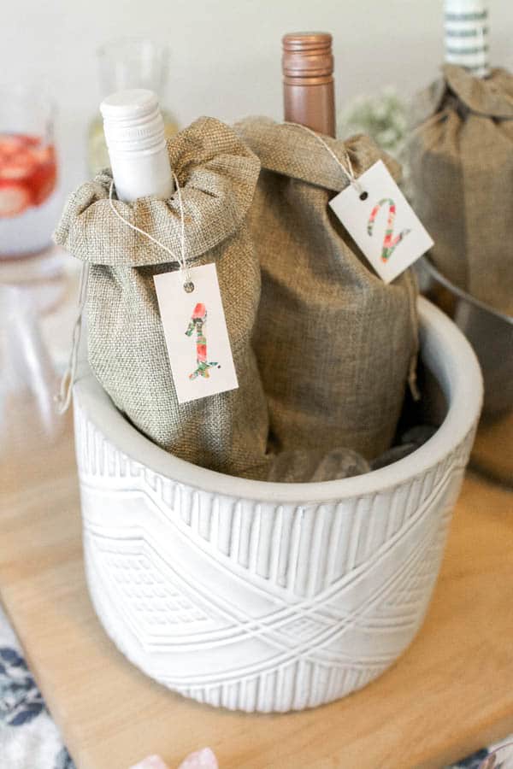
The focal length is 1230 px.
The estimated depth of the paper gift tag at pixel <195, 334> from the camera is 26.5 inches.
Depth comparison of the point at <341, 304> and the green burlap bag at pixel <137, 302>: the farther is the point at <341, 304>.
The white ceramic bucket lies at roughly 25.9 inches from the camera.
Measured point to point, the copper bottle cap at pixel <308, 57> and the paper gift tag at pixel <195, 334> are 7.7 inches apart.
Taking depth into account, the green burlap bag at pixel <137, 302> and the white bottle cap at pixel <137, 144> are 3.3 inches apart.
